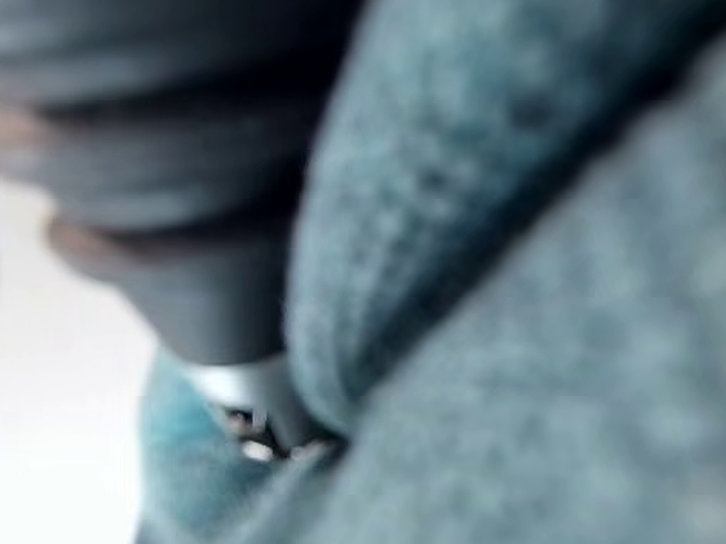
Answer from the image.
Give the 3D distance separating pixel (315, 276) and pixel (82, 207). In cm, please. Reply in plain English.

Best guess: 3.4cm.

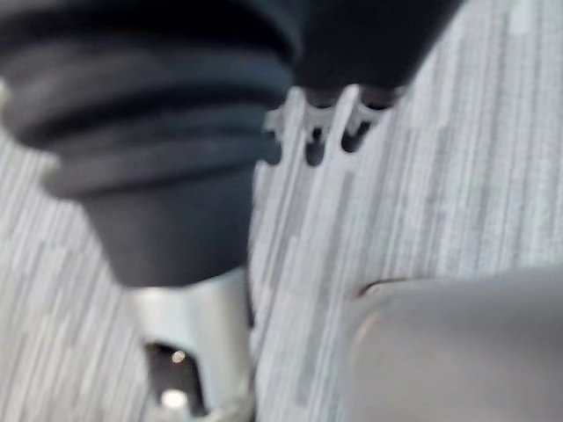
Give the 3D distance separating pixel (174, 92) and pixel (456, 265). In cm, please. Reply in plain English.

Best guess: 56.7cm.

